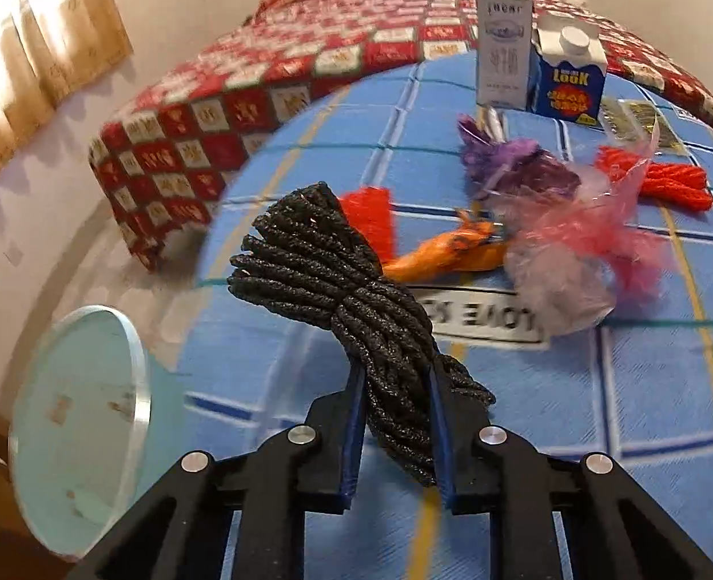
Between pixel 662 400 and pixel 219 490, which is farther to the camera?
pixel 662 400

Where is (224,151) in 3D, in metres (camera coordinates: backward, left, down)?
(-0.741, 0.314, -0.318)

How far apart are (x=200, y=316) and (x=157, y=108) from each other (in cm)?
73.7

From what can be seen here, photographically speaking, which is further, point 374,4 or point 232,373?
point 374,4

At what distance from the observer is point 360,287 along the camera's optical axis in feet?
0.399

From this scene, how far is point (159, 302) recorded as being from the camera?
1121mm

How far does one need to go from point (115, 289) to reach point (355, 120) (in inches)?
53.70

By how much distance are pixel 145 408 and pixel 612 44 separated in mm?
933

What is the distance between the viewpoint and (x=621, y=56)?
1.398 ft

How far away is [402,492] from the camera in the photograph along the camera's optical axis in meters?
0.129

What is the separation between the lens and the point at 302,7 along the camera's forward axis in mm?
1302

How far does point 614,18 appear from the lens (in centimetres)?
139.6

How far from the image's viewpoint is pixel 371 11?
2.859 ft

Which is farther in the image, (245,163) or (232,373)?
(245,163)

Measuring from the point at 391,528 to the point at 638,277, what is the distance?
0.569ft

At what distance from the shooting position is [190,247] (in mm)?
1244

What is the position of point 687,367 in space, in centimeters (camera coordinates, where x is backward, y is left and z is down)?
(-12.9, -18.3, 4.6)

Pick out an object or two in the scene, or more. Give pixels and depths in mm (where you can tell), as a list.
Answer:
- orange wrapper (453,249): 186 mm
- round pale glass disc (75,432)
- red patterned cover (258,78): 585 mm
- blue checked tablecloth (653,392): 128 mm
